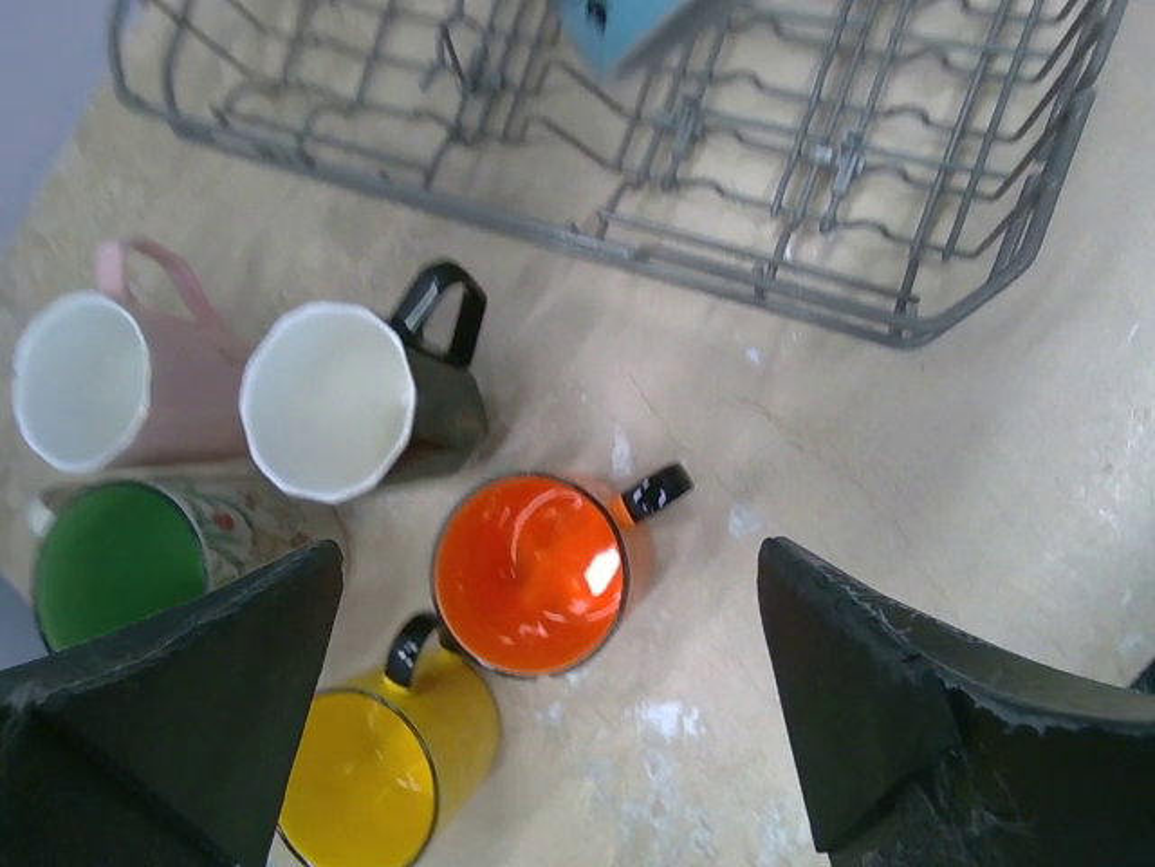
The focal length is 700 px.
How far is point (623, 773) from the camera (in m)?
0.37
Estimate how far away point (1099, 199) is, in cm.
32.4
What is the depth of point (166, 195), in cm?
46.0
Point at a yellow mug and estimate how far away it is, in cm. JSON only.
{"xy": [387, 804], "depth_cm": 33.5}
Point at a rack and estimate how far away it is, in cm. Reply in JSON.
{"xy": [849, 167], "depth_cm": 34.7}
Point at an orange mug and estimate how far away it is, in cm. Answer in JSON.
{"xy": [544, 559], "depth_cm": 38.0}
